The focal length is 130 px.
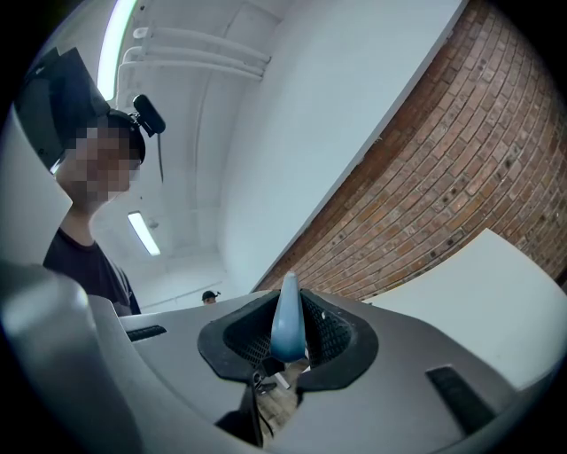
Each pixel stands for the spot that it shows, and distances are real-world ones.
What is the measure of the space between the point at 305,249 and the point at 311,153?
75.2cm

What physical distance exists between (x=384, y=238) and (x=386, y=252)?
79 millimetres

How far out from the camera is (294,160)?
2.867ft

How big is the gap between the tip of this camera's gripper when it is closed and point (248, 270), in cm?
204.5

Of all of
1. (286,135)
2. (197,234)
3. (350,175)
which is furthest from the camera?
(197,234)

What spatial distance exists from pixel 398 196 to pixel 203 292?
12.335 feet

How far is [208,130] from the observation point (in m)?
1.397

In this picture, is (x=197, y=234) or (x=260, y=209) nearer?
(x=260, y=209)

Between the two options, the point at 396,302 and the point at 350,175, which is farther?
the point at 350,175

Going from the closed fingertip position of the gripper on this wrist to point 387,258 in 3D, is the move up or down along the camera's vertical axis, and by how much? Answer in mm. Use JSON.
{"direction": "down", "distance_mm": 133}

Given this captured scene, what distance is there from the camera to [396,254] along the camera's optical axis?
1.983ft

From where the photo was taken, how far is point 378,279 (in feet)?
2.289

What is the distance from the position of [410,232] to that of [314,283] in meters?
0.847

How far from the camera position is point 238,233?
6.387 feet

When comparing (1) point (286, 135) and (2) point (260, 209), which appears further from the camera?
(2) point (260, 209)

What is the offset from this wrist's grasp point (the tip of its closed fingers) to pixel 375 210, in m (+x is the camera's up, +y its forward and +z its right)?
(0.138, 0.556, 0.500)

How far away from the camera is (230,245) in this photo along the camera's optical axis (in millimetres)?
2411

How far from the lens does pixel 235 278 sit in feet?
8.920

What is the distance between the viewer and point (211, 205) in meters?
2.436

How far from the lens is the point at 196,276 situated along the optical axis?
2.856 m

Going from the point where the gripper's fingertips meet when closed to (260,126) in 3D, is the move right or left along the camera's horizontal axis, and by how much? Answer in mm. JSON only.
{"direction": "left", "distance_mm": 238}

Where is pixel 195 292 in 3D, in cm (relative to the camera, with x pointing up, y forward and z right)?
(-157.3, 261.8, -216.6)

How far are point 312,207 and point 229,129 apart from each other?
1.684 metres

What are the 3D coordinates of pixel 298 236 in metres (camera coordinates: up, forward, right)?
(-0.086, 1.094, 0.095)

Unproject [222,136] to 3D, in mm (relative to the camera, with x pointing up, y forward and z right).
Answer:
(1245, 1565, -894)

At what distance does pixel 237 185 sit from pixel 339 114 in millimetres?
1442

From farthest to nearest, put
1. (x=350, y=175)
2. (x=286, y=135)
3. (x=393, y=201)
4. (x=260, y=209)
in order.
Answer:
(x=260, y=209), (x=286, y=135), (x=350, y=175), (x=393, y=201)
